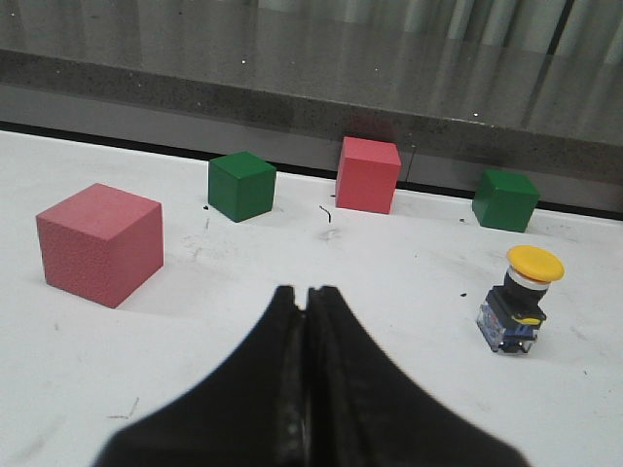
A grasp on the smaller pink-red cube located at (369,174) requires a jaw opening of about 6.1 cm.
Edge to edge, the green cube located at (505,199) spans 6.4 cm.
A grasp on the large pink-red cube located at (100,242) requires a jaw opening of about 9.5 cm.
